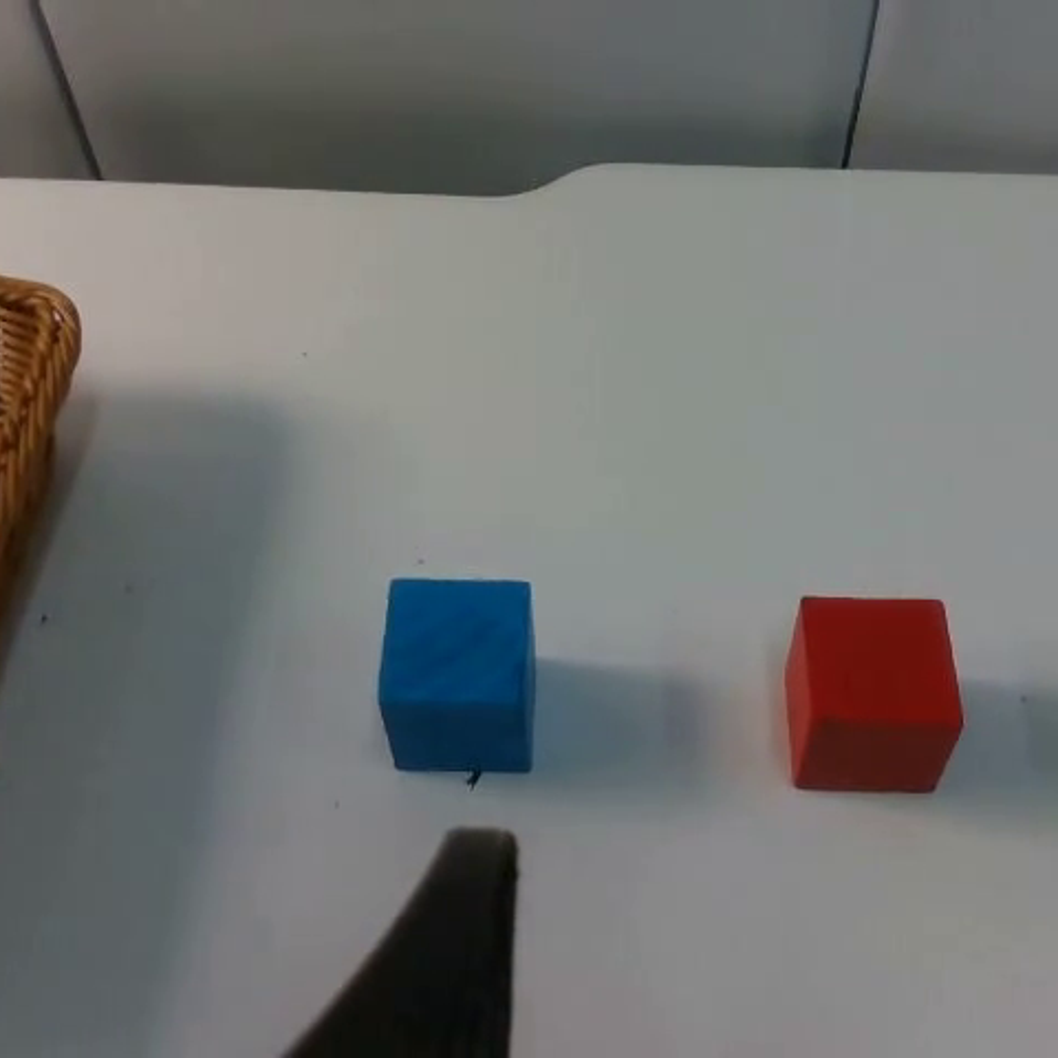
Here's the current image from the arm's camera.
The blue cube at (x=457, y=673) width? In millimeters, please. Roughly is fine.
49mm

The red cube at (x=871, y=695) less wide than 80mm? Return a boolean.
True

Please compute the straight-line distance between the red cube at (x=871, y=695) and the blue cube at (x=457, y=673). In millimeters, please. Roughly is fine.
129mm

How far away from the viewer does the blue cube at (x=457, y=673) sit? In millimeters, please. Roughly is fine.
423mm

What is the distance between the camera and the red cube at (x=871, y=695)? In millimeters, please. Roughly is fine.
417mm

